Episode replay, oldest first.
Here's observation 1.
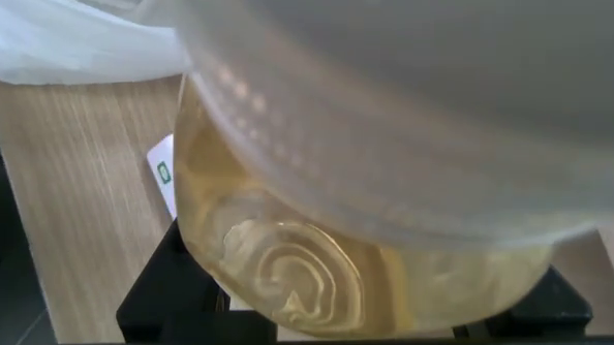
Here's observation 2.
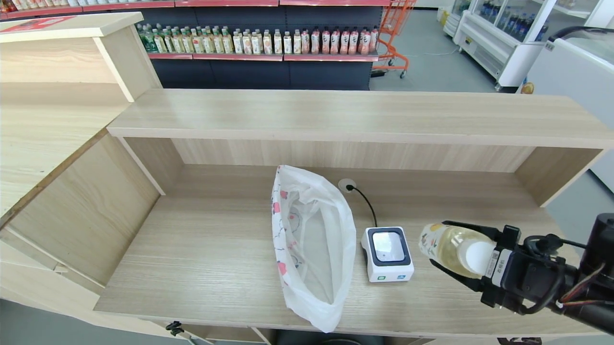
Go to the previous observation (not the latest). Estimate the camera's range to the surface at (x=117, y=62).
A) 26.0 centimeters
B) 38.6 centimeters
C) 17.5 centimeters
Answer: A
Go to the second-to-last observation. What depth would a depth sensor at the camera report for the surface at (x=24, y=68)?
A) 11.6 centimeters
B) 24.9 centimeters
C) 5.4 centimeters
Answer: B
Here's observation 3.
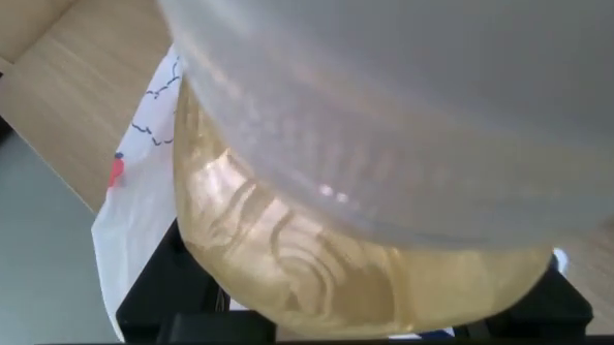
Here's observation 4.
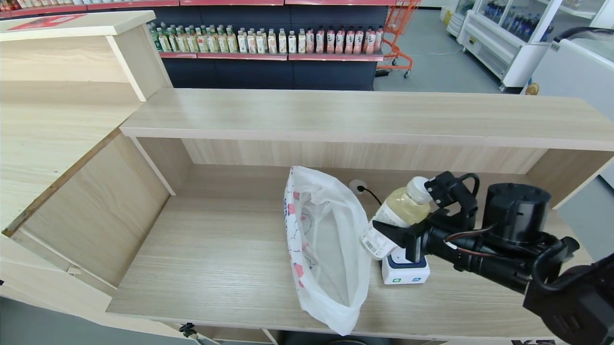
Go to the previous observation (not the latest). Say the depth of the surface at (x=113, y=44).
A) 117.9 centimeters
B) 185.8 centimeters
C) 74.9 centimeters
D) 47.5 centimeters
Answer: D
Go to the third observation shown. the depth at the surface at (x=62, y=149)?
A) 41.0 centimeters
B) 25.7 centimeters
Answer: A
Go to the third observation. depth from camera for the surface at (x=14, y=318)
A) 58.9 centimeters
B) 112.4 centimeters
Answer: B
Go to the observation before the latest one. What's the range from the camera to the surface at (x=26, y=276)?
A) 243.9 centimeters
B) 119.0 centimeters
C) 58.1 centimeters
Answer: B
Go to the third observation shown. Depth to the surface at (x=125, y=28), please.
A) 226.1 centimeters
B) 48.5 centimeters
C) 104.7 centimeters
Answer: B
